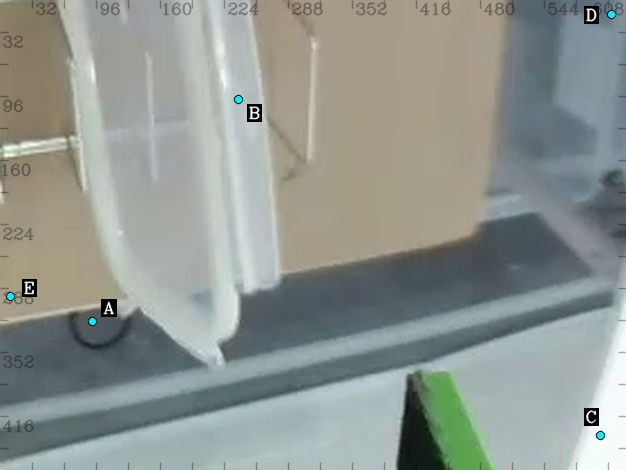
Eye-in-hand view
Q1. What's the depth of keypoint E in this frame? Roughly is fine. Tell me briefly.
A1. Approximately 0.5 meters.

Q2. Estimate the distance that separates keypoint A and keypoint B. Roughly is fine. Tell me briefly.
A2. 1.4 meters

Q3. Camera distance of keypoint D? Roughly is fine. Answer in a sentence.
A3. I'd say 1.5 meters.

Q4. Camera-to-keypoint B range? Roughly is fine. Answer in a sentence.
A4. I'd estimate 0.3 meters.

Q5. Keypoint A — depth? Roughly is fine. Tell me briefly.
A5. 1.6 meters from the camera.

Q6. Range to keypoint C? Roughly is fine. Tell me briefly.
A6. Estimated at 0.8 meters.

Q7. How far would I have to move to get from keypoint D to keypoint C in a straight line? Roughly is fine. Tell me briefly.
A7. Close to 1.0 meters.

